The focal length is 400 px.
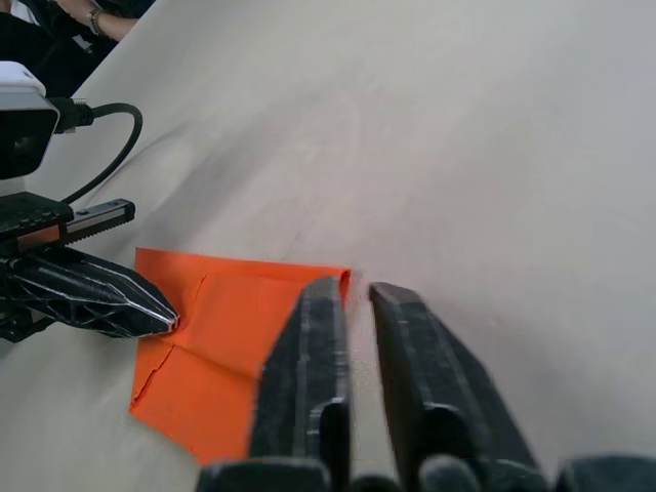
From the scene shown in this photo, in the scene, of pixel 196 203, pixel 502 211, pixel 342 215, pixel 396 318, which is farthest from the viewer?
pixel 196 203

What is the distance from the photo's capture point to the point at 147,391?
169 millimetres

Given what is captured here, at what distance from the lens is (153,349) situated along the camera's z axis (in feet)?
0.584

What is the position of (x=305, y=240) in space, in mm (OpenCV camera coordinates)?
(-9, -1, 159)

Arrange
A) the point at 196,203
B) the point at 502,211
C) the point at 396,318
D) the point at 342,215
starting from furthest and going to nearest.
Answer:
1. the point at 196,203
2. the point at 342,215
3. the point at 502,211
4. the point at 396,318

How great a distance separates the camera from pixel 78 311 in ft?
0.539

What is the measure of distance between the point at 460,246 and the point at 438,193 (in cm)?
2.2

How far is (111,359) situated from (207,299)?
0.071 meters

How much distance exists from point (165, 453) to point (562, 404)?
13.5 cm

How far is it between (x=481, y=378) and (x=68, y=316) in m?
0.164

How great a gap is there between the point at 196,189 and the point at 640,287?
0.204 metres

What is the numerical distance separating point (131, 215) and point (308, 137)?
108mm

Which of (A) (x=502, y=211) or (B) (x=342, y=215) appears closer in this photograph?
(A) (x=502, y=211)

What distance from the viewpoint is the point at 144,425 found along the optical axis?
0.533 ft

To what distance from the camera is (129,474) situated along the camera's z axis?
0.155 metres

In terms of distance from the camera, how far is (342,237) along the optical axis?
148 mm

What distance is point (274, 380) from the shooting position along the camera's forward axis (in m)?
0.064

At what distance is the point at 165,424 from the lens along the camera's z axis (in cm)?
15.4

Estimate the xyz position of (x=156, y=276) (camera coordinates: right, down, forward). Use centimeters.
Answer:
(-8.8, 1.6, 20.4)

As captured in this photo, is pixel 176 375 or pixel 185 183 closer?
pixel 176 375

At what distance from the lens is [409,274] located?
0.125 m

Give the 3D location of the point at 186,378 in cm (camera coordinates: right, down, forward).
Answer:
(-5.7, 5.3, 15.9)
